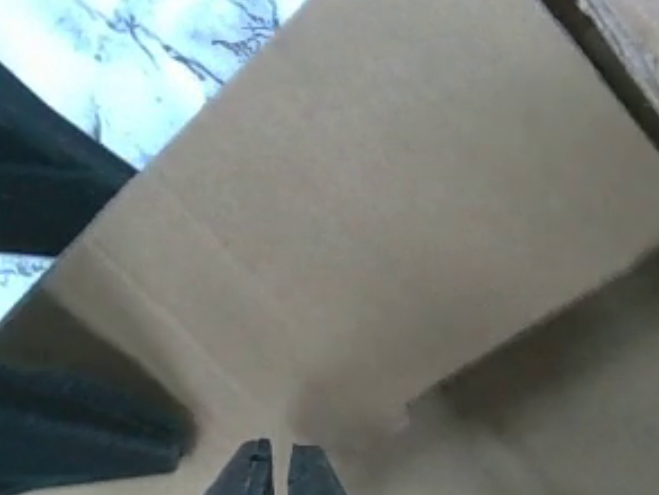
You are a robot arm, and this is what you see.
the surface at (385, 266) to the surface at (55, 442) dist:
63 millimeters
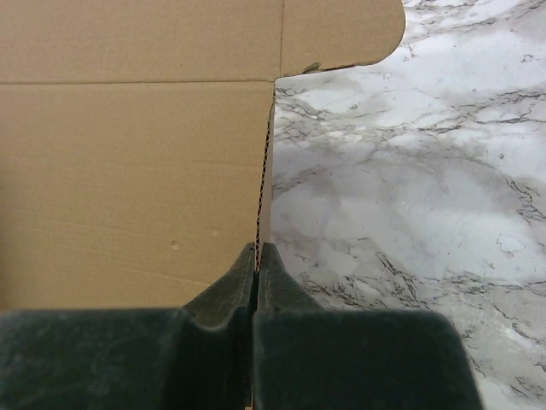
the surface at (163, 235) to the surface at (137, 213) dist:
19 millimeters
